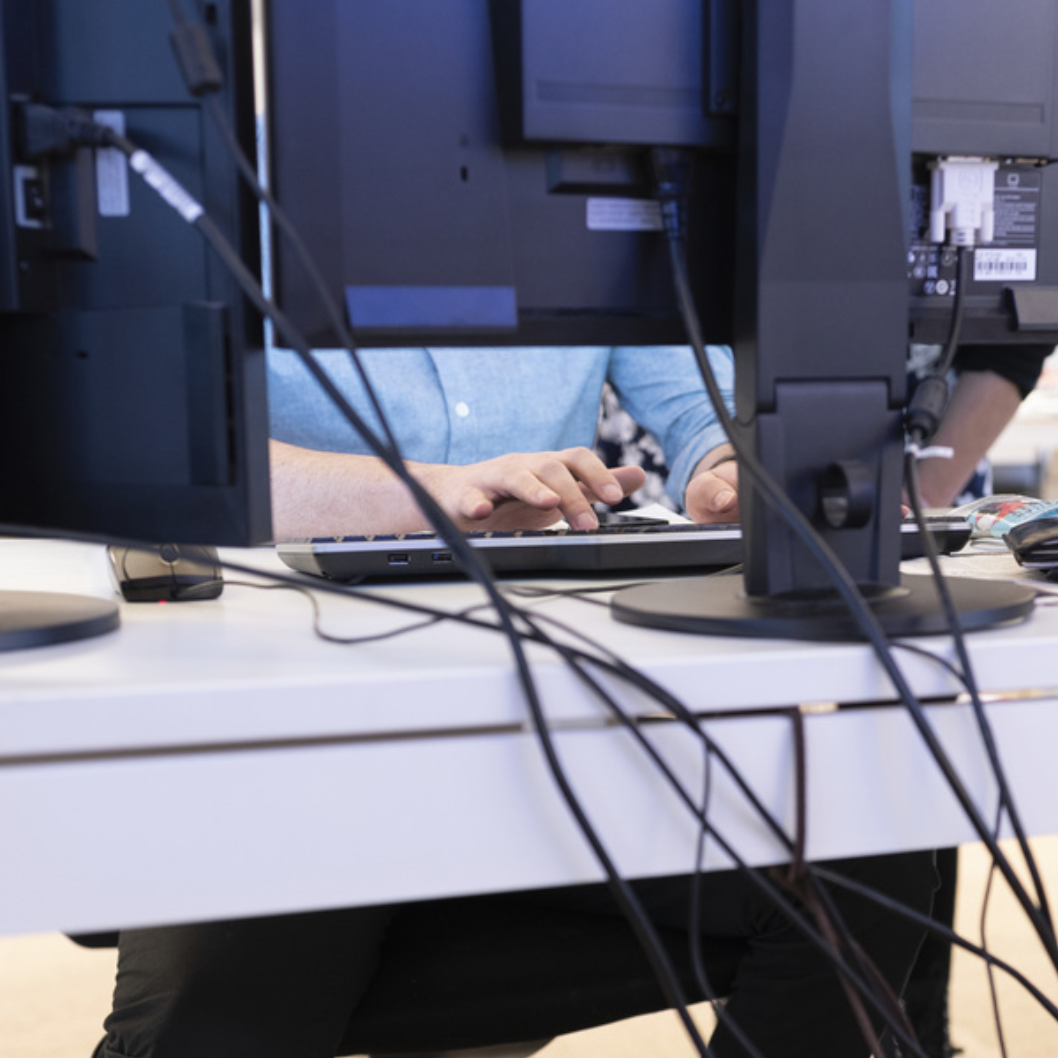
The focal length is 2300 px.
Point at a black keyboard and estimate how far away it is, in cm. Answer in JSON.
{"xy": [561, 552], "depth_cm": 154.7}
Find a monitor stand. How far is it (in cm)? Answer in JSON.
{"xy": [822, 610], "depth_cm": 128.3}
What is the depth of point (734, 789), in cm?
120.1
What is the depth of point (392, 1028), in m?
1.659
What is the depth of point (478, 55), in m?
1.272
